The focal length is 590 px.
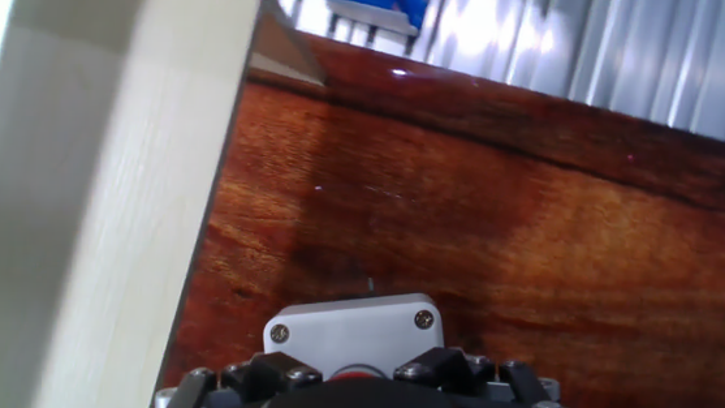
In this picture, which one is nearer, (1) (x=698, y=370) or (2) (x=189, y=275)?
(2) (x=189, y=275)

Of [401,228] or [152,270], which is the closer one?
[152,270]

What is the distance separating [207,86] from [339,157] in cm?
26.5

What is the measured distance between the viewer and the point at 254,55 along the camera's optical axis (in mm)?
513

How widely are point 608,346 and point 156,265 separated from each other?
437mm

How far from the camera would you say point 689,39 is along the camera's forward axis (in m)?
0.57

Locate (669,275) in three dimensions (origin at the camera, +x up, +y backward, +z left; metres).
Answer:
(-0.069, -0.565, -0.295)

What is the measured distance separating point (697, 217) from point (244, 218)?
17.33 inches

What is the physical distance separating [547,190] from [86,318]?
41.8 centimetres

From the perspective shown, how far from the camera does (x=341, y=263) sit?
23.05 inches

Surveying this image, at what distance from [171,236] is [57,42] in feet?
0.42

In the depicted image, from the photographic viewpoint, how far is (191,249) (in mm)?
331

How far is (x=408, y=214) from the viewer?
0.58m

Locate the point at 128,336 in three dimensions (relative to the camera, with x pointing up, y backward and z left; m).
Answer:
(-0.074, -0.334, 0.131)

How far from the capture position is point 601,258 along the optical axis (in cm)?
56.9

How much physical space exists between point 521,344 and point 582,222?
13.3 cm

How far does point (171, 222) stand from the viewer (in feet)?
1.09

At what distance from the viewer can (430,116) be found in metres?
0.58

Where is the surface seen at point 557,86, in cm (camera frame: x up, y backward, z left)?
(11.5, -57.3, -19.1)

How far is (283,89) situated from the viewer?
1.929 feet

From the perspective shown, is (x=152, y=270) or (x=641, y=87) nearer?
(x=152, y=270)
